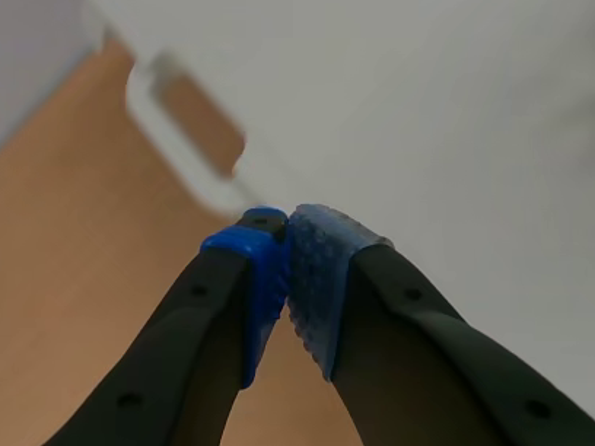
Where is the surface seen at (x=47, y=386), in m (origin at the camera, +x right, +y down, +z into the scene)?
(-0.260, 0.172, 0.575)

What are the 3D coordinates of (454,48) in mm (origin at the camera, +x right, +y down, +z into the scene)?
(77, -86, 291)

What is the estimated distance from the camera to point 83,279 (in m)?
0.60

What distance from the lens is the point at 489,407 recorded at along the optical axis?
0.231 feet

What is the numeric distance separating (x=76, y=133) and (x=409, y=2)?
1.599 ft

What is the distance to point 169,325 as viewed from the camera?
0.08 metres

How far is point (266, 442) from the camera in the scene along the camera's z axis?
1.623ft

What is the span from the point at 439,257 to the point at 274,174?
0.09 meters

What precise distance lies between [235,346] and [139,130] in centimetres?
57.5

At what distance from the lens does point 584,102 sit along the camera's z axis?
26.2cm

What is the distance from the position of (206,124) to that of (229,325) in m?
0.27

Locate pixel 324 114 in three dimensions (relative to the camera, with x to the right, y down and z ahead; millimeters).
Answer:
(14, -57, 303)

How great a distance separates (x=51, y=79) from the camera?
0.70 meters

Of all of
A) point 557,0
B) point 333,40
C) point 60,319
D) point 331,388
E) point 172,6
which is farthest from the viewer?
point 60,319

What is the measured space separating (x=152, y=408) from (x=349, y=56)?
271mm

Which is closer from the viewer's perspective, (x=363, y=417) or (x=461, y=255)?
(x=363, y=417)

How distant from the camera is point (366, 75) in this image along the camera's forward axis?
30.2 centimetres

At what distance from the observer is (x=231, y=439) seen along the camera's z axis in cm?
50.8

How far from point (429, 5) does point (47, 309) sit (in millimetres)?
503

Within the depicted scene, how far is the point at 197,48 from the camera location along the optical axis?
1.140 ft

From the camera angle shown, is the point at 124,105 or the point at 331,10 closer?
the point at 331,10

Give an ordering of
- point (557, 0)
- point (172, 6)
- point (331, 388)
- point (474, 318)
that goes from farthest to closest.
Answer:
point (331, 388), point (172, 6), point (557, 0), point (474, 318)

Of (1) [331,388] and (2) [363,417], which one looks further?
(1) [331,388]
